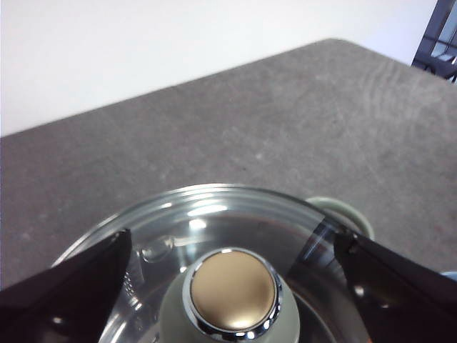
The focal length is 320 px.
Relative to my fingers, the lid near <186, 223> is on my left.
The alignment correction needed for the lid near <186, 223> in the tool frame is 38 millimeters left and 58 millimeters down.
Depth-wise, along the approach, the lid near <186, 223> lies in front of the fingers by 114 millimeters.
